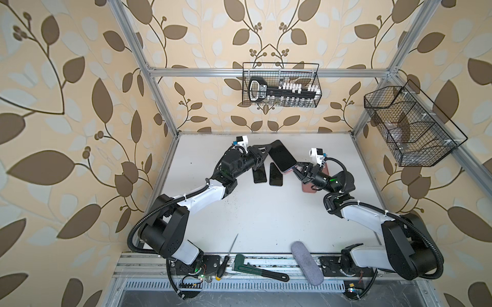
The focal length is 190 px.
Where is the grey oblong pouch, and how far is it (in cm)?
(304, 260), 73.4 cm
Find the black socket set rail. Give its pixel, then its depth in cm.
(259, 89), 84.2 cm
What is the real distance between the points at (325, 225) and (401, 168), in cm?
44.5
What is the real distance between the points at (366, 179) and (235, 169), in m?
0.761
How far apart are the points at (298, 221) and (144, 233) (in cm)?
64.2
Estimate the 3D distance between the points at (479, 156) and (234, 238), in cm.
89.0
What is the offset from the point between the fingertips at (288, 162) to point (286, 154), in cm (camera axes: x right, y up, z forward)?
-0.6, 3.2, 0.8
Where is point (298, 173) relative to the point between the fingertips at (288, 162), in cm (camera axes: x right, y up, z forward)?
3.3, -4.0, -2.9
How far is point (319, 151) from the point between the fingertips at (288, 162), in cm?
12.8
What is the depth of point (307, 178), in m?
0.677
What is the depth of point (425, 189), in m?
0.753
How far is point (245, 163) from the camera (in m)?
0.705
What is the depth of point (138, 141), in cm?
90.0
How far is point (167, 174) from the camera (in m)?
1.058
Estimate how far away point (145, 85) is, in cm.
96.3
